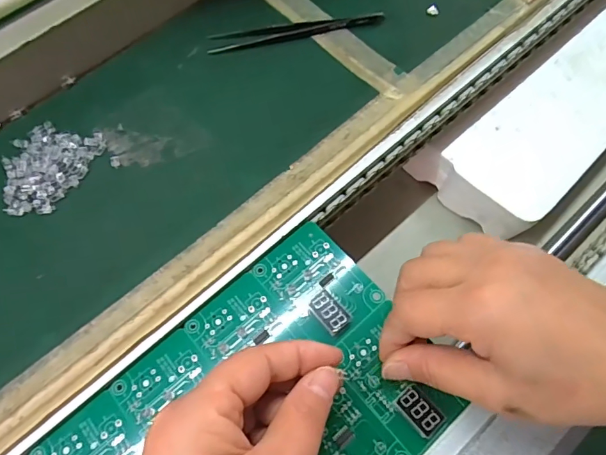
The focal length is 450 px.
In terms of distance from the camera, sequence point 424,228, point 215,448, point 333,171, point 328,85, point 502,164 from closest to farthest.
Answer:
point 215,448
point 333,171
point 328,85
point 502,164
point 424,228

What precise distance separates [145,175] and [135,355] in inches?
4.53

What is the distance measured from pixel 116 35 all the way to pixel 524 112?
33.7cm

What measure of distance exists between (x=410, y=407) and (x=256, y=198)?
0.489 feet

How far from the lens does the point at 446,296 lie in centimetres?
20.4

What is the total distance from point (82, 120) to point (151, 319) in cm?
15.7

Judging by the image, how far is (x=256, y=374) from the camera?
190 mm

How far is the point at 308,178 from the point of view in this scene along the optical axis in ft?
0.950

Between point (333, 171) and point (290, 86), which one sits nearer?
point (333, 171)

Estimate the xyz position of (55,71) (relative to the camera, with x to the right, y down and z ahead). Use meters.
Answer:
(-0.180, -0.113, 0.325)

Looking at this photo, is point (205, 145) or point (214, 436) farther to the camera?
point (205, 145)

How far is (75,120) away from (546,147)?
0.369 m

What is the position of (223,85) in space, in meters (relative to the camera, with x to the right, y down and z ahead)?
(-0.058, -0.103, 0.324)

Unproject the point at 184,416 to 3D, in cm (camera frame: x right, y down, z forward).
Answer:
(-4.4, 7.1, 17.0)

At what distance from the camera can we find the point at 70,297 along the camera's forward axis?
0.881 feet

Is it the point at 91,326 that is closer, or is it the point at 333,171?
the point at 91,326

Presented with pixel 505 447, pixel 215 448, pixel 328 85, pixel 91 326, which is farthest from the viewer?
pixel 328 85

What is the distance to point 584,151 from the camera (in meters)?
0.369

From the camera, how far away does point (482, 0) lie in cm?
34.8

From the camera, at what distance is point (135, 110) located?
320 millimetres

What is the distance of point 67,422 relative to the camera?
24.9cm

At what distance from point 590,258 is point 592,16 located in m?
0.273

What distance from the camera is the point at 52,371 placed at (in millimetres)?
248
